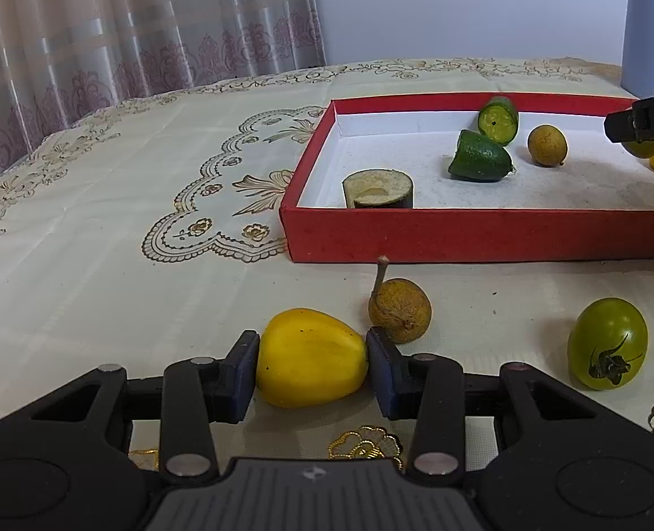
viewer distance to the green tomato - 0.123m
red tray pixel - [515, 233]
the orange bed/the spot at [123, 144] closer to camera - no orange bed visible
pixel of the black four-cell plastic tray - black four-cell plastic tray not found
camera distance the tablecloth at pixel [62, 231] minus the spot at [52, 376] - 0.125m
